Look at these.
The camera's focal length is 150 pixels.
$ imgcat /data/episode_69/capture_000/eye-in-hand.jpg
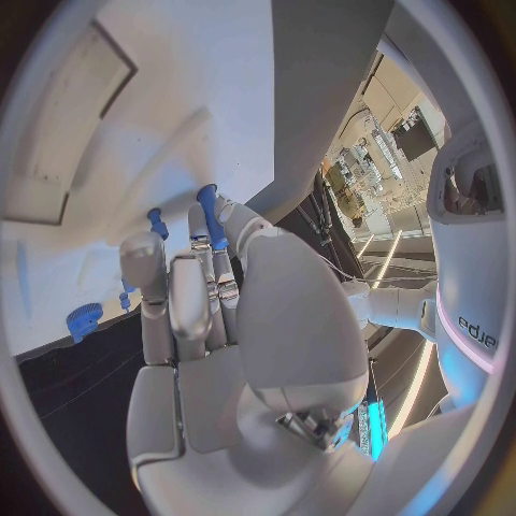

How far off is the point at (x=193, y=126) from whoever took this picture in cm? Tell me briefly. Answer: About 6.8 cm from the camera.
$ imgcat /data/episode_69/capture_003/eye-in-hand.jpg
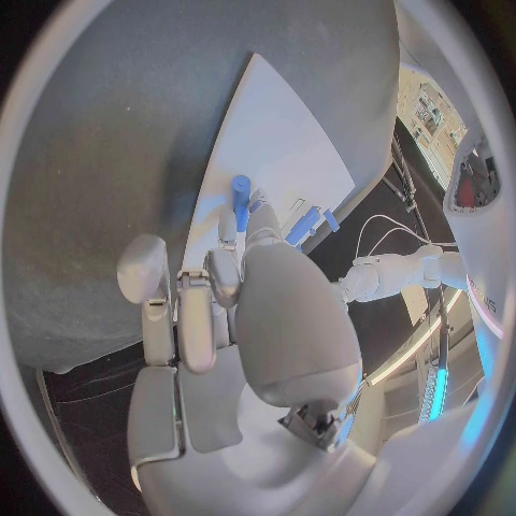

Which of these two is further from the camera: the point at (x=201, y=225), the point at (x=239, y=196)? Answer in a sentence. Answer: It's the point at (x=201, y=225).
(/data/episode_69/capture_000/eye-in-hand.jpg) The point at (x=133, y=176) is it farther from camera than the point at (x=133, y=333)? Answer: No
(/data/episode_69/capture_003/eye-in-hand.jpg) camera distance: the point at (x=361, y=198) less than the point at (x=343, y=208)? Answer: No
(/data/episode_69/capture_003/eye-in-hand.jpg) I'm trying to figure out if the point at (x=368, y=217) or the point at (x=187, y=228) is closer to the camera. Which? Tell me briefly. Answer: Closer: the point at (x=187, y=228)
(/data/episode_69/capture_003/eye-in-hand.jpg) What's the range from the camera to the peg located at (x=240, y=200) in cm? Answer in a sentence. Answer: It's roughly 10.5 cm from the lens.
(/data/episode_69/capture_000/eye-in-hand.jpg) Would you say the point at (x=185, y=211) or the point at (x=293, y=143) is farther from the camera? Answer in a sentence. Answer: That would be the point at (x=293, y=143).
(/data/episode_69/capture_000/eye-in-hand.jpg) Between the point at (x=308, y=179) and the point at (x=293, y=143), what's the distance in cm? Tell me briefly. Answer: Around 23.9 cm, point to point.
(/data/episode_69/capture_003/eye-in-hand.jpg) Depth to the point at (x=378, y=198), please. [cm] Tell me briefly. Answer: 55.3 cm or so.
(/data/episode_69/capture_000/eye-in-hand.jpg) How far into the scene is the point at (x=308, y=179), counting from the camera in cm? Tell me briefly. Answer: Roughly 36.2 cm from the viewpoint.
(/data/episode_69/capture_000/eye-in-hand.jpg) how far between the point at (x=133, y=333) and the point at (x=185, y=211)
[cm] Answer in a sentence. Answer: I'd say 83.7 cm.
